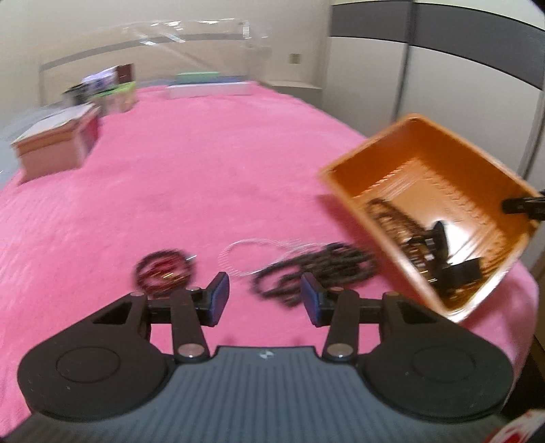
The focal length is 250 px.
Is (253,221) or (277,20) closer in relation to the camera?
(253,221)

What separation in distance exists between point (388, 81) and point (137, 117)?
141.6 cm

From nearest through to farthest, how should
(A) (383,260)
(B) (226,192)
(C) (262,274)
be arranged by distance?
(C) (262,274) < (A) (383,260) < (B) (226,192)

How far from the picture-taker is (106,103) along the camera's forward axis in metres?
0.68

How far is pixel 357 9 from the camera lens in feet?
4.19

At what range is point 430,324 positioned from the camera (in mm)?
63

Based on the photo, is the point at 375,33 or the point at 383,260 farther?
the point at 375,33

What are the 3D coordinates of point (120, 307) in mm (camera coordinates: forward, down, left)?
(78, 34, 54)

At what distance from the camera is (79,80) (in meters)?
1.22

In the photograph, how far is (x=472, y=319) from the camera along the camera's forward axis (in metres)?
0.19

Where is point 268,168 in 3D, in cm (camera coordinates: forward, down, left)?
(42.7, -7.9, -0.5)

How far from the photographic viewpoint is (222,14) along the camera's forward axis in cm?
138.4

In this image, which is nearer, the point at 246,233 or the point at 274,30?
the point at 246,233

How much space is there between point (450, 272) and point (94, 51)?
2045 millimetres

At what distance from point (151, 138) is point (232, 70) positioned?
1383 millimetres

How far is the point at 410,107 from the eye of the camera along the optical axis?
1.20 metres

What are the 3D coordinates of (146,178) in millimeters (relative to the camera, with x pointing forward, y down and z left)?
(378, -59, 195)

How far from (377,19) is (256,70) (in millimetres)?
988

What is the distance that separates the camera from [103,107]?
2.249ft

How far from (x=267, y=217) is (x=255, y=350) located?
0.843 ft

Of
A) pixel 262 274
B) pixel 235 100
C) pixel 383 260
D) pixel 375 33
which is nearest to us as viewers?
pixel 262 274

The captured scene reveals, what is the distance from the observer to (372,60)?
1352 mm

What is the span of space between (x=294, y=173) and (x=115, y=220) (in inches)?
11.20
